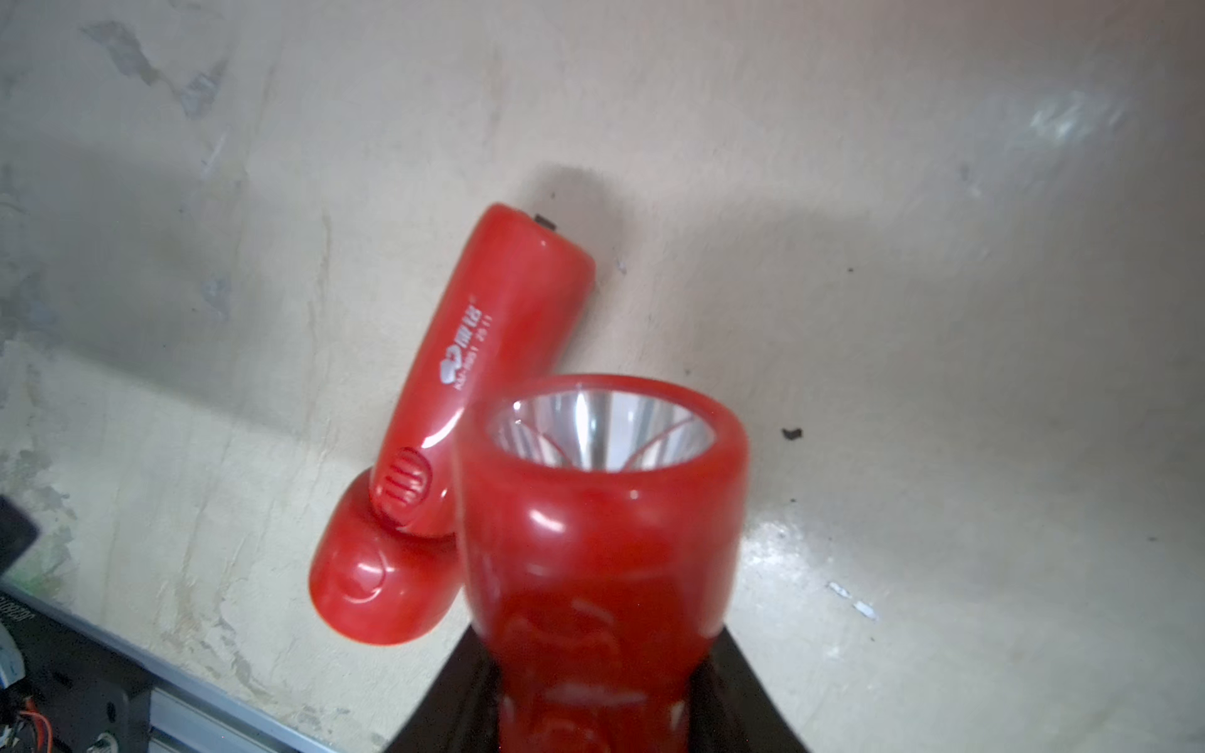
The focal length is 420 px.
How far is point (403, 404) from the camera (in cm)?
11.9
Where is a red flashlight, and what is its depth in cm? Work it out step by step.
Position in the image: (386, 568)
Opposite edges: (356, 638), (543, 220)
Apparent span = √((543 - 356)² + (638 - 220)²) = 458 px
True span ≈ 12.0 cm
Depth = focal length × true span / apparent span = 420 × 12.0 / 458 = 11.0 cm
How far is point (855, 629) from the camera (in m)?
0.133
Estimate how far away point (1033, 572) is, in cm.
12.0
